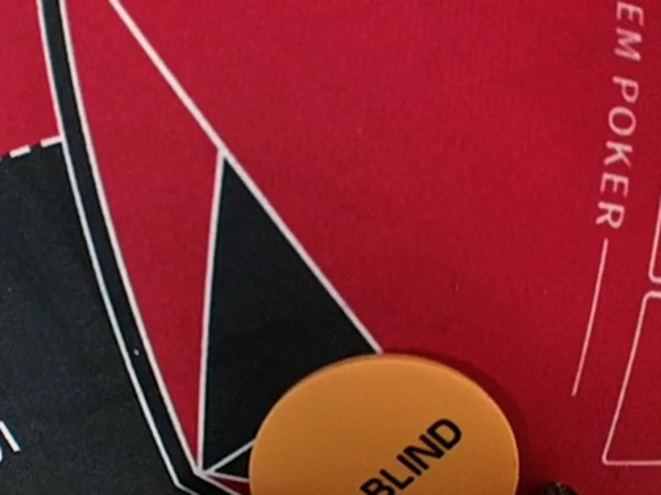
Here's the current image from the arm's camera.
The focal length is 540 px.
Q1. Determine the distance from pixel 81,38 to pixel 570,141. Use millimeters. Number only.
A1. 87

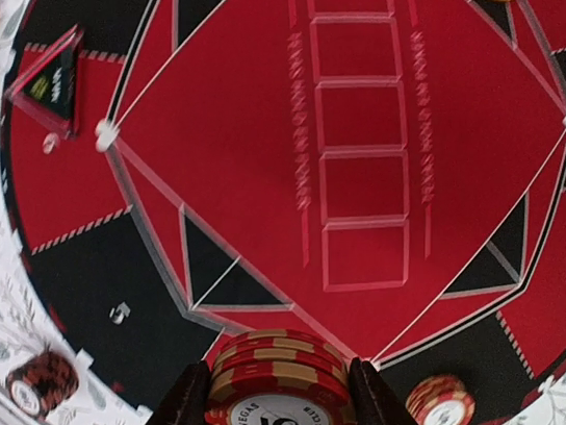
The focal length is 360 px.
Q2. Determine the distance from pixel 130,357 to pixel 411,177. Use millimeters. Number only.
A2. 203

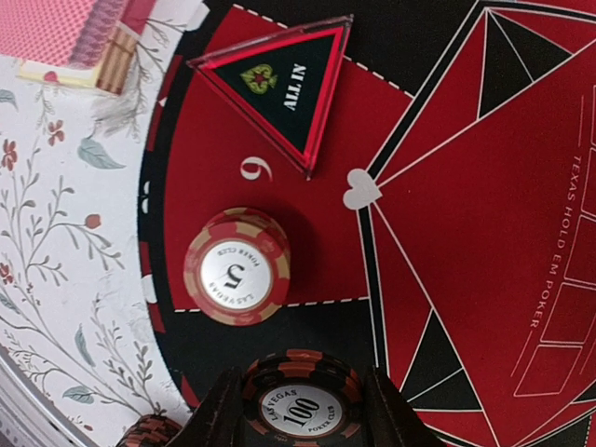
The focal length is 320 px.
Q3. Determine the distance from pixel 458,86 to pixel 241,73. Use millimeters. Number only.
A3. 92

